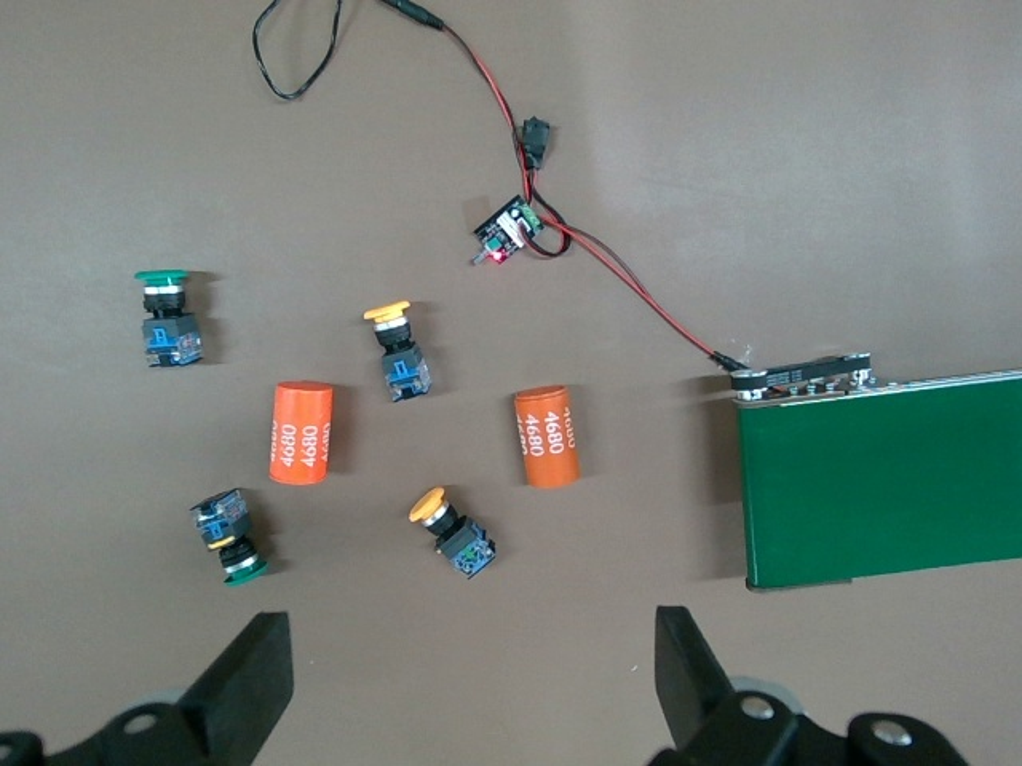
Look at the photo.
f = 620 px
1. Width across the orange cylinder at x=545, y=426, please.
43 mm
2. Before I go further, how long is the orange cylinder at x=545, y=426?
81 mm
